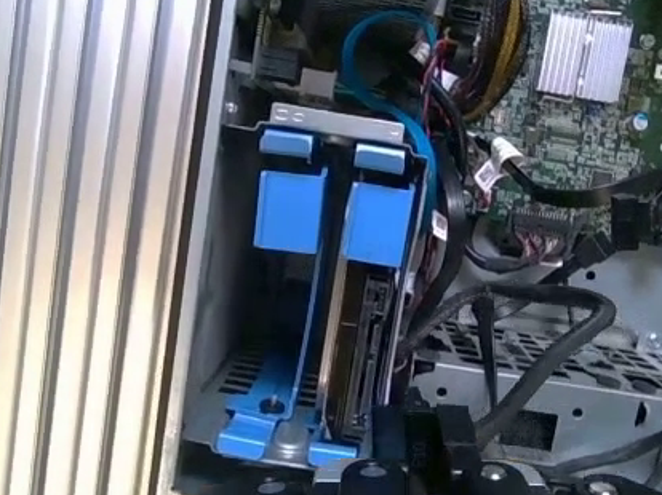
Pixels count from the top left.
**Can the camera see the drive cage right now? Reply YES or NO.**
YES

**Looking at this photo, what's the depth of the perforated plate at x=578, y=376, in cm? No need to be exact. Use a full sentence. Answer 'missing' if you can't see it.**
The distance between the lens and the perforated plate at x=578, y=376 is 29 centimetres.

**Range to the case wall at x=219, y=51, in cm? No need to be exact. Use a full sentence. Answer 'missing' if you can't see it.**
The range from the camera to the case wall at x=219, y=51 is 19 centimetres.

